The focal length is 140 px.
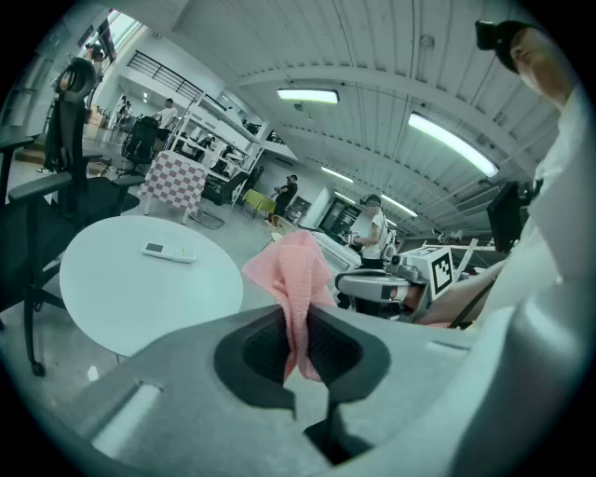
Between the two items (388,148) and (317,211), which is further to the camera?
(317,211)

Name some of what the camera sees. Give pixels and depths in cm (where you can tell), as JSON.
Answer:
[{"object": "remote", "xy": [169, 251], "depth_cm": 33.8}, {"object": "table", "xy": [112, 299]}, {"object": "cloth", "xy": [296, 279], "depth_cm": 9.4}]

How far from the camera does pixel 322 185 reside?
15.995ft

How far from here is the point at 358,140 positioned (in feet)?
8.93

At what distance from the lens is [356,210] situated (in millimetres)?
4798

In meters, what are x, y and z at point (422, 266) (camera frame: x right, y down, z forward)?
(0.175, 0.043, 0.158)

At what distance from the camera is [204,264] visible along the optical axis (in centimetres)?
40.4

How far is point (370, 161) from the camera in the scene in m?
3.25

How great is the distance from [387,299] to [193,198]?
2057mm

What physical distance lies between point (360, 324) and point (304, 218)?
4958 millimetres

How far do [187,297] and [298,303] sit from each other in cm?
33.7

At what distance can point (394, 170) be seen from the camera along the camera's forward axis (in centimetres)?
276.7

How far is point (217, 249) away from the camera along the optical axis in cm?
50.8

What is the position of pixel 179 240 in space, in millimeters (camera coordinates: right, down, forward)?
(-419, 16, 414)

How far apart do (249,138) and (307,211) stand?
9.667 ft

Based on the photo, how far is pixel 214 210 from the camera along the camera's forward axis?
2666mm

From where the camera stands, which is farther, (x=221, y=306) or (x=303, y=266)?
(x=221, y=306)

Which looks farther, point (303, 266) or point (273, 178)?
point (273, 178)
